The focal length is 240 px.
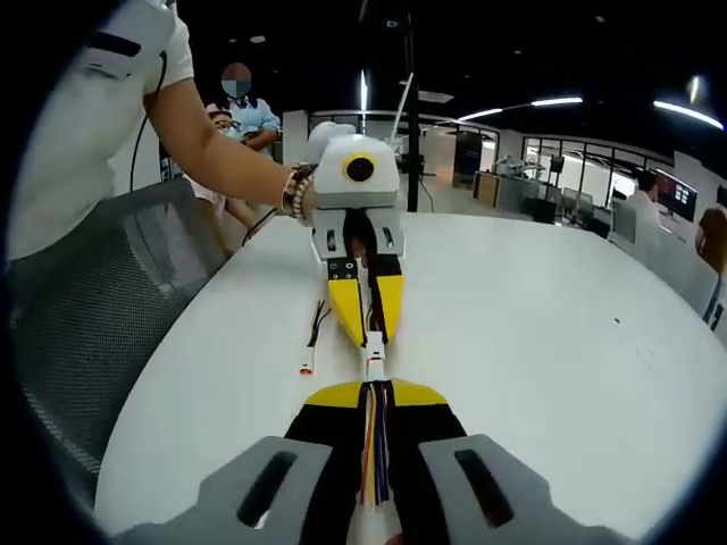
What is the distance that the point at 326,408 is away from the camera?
82mm

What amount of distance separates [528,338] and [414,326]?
0.408 ft

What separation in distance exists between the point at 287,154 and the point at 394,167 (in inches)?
242.34

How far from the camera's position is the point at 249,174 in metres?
0.269

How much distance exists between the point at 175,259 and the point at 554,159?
16.534 feet

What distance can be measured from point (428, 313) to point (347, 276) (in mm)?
112

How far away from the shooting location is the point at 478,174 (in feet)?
14.484

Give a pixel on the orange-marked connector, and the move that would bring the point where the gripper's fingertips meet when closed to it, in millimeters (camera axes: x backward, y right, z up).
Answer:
(307, 363), offset (-57, -65, -16)

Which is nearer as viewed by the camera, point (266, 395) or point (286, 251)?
point (266, 395)

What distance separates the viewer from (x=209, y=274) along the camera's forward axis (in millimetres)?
309

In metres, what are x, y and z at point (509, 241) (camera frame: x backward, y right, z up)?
(-0.471, 0.307, 0.080)

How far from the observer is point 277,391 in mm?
158

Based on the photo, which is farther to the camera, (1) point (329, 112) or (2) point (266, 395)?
(1) point (329, 112)

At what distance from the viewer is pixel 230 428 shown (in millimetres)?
122

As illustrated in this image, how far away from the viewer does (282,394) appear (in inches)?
6.14

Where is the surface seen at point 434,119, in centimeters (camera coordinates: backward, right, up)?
(-487.6, 154.1, 389.6)

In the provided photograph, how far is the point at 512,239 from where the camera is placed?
19.22 inches

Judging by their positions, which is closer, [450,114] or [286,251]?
[286,251]
